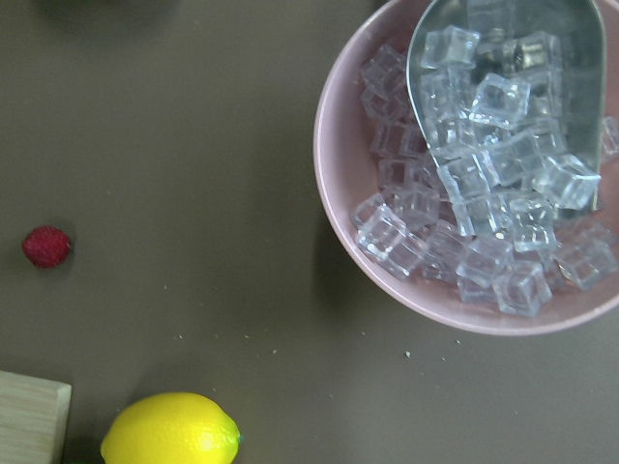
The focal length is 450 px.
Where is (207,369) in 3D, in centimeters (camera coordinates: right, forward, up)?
(-7.9, 34.1, -10.6)

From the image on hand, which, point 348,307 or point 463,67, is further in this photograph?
point 348,307

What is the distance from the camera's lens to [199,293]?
1.137 feet

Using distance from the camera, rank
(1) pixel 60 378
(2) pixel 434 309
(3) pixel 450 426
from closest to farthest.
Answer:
(2) pixel 434 309
(3) pixel 450 426
(1) pixel 60 378

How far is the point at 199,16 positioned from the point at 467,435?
1.256 ft

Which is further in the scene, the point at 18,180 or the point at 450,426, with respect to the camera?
the point at 18,180

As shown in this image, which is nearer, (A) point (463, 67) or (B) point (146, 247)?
(A) point (463, 67)

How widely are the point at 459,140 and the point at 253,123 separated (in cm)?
16.8

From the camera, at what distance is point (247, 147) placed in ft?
1.155

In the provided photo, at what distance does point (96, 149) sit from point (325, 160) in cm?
21.4

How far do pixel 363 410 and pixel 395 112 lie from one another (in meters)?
0.213

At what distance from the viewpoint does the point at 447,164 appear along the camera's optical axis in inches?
9.96

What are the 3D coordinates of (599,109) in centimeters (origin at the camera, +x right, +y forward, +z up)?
(15.2, 23.4, 6.4)

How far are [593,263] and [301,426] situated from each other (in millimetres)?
224

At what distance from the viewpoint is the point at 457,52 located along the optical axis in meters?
0.250

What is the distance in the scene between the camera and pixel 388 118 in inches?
11.65

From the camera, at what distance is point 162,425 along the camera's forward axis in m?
0.284

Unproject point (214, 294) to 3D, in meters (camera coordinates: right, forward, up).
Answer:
(-0.075, 0.346, -0.049)

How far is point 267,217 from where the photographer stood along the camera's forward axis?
0.346 metres

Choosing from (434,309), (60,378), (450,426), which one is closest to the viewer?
(434,309)

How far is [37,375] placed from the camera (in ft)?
1.156

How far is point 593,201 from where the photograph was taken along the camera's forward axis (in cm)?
24.2

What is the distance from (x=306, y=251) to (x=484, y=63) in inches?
6.87
